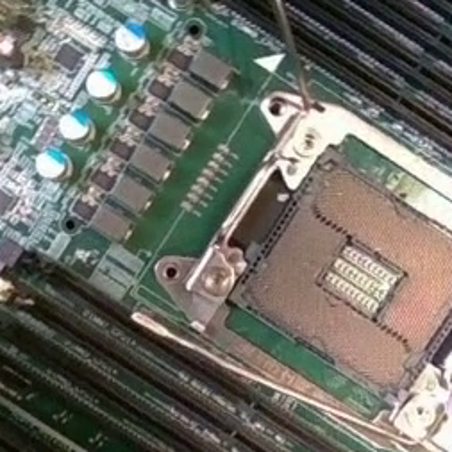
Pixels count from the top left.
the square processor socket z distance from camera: 204 mm
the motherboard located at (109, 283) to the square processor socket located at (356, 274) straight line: 72 mm
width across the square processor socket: 58 mm
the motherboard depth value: 208 mm
